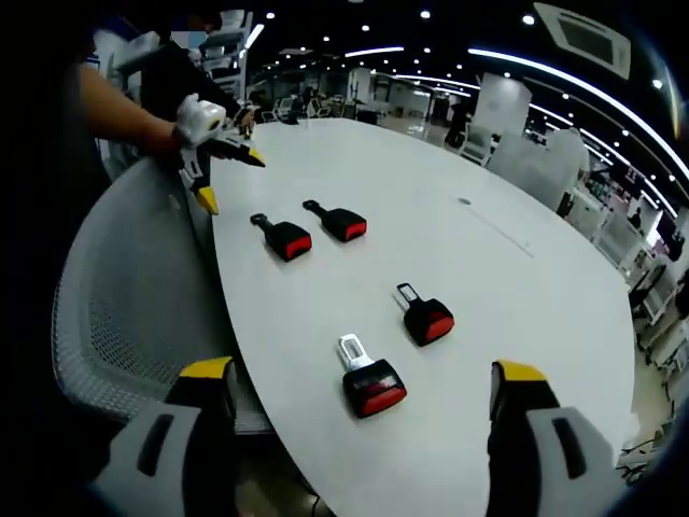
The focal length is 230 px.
Input: How far is point (498, 107) from me, looking through this camera (cm)? Digits only.
Output: 317.4
Input: How far is it from point (230, 181) over to point (331, 161) (cm)? Digits only.
Output: 32.7
Input: Camera-to-point (331, 161) range (cm)? Digits only.
Output: 69.5
Input: What's the distance from my viewpoint to point (230, 181) (cm)? Digits only.
Output: 54.9
